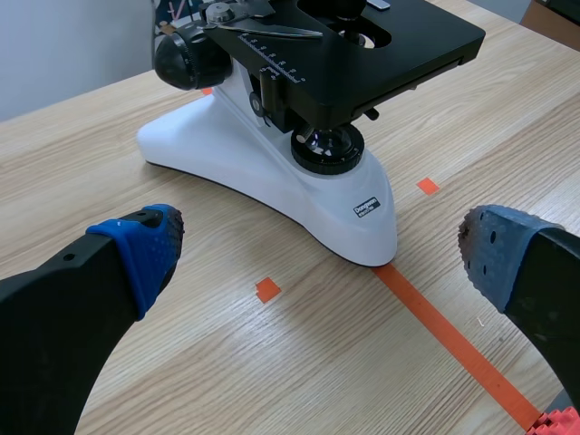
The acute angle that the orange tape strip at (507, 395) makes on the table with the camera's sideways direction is 54°.
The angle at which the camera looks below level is 53°.
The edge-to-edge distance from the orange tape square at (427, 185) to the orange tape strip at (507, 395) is 10.8 centimeters.
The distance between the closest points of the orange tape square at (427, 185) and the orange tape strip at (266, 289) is 19.6 centimeters.
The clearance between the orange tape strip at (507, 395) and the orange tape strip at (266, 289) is 8.9 centimeters.
